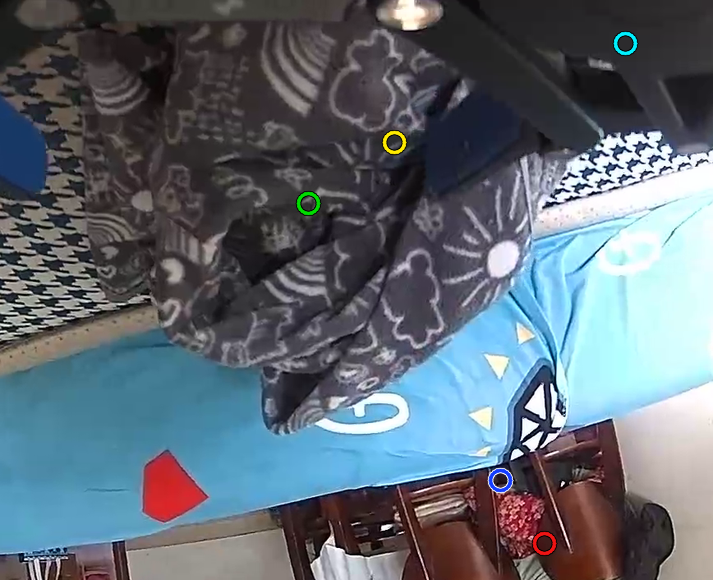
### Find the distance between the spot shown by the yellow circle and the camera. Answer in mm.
263 millimetres

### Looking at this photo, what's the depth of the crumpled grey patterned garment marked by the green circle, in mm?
264 millimetres

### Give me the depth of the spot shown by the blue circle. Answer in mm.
1828 millimetres

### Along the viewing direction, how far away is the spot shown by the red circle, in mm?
1692 millimetres

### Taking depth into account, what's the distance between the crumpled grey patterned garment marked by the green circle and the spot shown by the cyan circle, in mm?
205 millimetres

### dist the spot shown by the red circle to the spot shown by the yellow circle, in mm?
1741 millimetres

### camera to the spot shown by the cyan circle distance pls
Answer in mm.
67 millimetres

